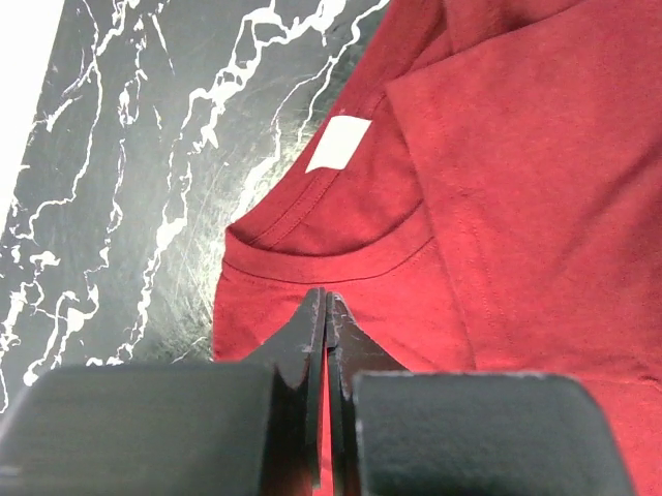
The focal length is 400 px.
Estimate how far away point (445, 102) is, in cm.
20.3
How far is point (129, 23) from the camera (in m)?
0.229
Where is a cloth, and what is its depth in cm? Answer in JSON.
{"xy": [486, 233], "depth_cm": 22.3}
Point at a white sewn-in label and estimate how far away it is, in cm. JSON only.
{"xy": [341, 138], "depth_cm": 21.3}
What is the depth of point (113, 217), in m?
0.265
